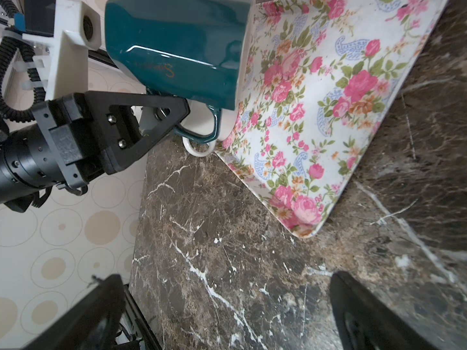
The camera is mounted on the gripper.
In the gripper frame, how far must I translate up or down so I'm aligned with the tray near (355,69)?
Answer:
6.9 centimetres up.
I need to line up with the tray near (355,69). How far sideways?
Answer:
It's 11.6 centimetres to the right.
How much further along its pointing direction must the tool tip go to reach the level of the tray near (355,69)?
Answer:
14.5 centimetres in the pointing direction.
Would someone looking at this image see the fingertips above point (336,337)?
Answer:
Yes.
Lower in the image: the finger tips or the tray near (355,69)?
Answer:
In the image, the finger tips appear lower than the tray near (355,69).
